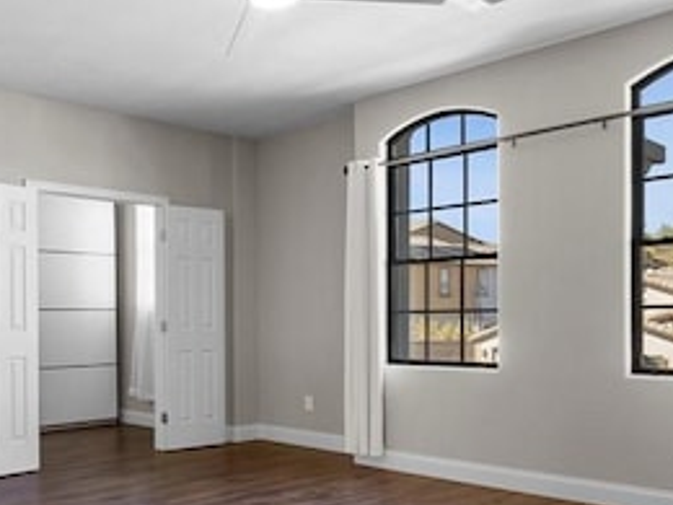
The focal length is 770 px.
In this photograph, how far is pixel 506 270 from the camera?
5507mm

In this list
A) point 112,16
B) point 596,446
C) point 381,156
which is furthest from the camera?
point 381,156

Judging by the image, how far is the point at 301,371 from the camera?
22.7 ft

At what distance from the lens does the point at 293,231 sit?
23.3 ft

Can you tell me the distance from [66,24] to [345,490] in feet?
11.0

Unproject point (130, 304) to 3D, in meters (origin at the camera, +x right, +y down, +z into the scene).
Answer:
(-2.20, 0.55, 8.02)

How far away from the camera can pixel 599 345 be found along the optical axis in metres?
5.10

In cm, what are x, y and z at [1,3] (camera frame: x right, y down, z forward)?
(-176, -132, 393)

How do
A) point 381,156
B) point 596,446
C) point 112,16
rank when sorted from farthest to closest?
point 381,156 → point 596,446 → point 112,16

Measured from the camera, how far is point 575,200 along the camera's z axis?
5251mm

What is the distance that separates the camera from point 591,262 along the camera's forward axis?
16.9 ft

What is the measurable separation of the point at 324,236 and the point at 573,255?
223 cm

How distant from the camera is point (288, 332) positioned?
23.1 feet

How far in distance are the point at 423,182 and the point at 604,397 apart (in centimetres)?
200

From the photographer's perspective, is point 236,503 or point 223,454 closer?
point 236,503

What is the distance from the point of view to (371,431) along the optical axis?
232 inches

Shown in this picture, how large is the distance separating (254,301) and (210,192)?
1.10m

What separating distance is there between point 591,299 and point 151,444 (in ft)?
12.3

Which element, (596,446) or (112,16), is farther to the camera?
(596,446)

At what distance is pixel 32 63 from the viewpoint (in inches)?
191

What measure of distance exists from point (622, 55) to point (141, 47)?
282 cm

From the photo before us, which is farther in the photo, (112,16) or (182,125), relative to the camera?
(182,125)

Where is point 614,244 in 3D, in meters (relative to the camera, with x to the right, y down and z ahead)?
(1.55, -0.02, 5.09)
